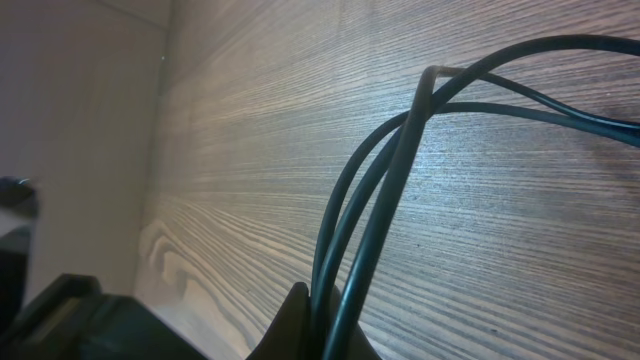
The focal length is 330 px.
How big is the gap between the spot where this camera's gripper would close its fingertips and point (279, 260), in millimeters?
227

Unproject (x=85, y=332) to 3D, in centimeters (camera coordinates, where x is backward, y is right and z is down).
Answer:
(-10.8, -7.8, 5.2)

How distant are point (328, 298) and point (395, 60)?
0.657ft

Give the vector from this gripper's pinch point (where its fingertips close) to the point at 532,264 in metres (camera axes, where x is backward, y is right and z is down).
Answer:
(-0.061, 0.105, 0.006)

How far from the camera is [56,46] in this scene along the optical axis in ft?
2.06

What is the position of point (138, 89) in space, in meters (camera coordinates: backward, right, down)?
(-0.719, -0.398, -0.201)

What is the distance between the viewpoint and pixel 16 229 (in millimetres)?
81

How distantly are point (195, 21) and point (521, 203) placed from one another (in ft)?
2.07

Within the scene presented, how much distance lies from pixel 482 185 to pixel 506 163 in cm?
1.7

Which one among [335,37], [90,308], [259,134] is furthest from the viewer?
[259,134]

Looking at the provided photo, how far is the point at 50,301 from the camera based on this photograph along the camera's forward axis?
0.395 ft

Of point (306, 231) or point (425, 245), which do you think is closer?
point (425, 245)

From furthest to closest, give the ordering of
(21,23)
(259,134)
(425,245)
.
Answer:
(21,23)
(259,134)
(425,245)

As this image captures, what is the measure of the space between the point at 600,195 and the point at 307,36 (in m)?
0.27

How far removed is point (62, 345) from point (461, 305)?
18.0 cm

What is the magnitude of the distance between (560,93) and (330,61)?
0.598 ft

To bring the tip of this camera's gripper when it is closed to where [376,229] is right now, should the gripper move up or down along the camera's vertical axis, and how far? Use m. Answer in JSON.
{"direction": "up", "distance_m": 0.025}

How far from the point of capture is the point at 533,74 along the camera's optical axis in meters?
0.16

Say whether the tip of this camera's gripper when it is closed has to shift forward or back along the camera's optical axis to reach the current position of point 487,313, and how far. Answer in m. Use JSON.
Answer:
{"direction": "forward", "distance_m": 0.073}

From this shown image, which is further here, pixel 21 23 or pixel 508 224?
pixel 21 23

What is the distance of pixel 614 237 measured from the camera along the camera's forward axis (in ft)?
0.44

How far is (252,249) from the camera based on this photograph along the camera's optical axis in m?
0.35

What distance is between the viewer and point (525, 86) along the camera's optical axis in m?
0.17

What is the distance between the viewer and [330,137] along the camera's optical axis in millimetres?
278

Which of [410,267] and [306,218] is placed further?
[306,218]

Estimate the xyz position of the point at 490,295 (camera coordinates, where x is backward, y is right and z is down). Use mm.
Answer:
(-168, 91, 61)

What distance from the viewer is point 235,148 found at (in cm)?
41.2
